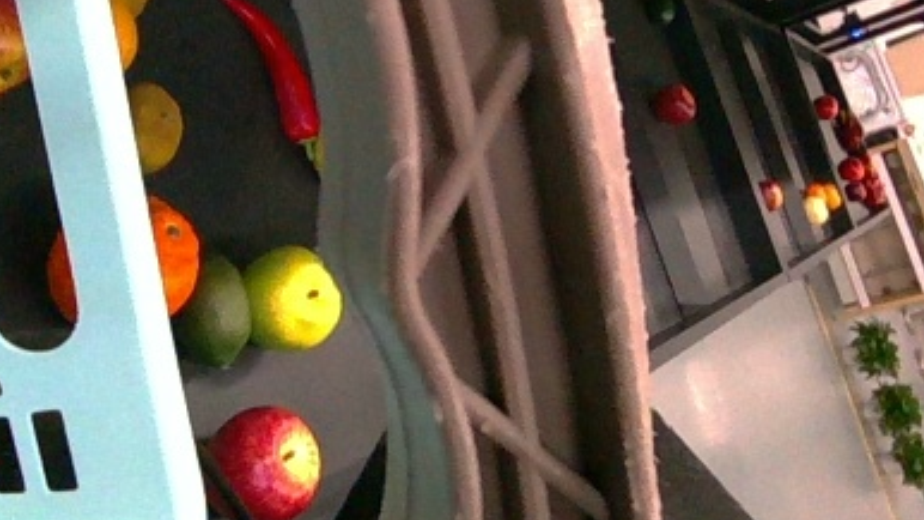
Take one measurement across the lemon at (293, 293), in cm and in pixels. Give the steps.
Physical size ≈ 7.1 cm
Edge pixels: (293, 248), (293, 348)
Apparent size = 348 − 248 = 100 px
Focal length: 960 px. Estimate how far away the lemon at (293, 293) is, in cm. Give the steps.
Depth = focal length × physical size ÷ apparent size = 960 × 7.1 ÷ 100 = 68.2 cm
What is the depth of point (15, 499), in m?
0.24
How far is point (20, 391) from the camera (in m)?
0.24
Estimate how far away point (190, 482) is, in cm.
25.1
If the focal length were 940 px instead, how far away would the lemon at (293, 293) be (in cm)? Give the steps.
Depth = focal length × physical size ÷ apparent size = 940 × 7.1 ÷ 100 = 66.7 cm
